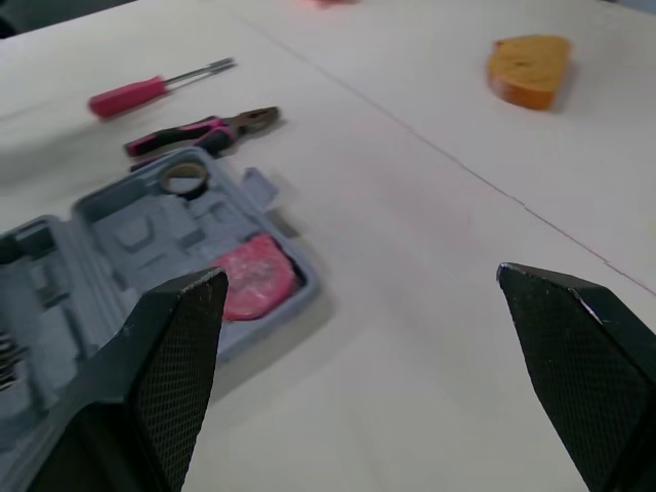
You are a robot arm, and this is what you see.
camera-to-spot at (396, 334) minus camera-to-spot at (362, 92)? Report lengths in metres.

about -0.187 metres

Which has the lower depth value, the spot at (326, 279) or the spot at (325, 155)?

the spot at (326, 279)

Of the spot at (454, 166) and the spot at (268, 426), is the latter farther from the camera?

no

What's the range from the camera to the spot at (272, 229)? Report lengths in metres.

about 0.300 metres

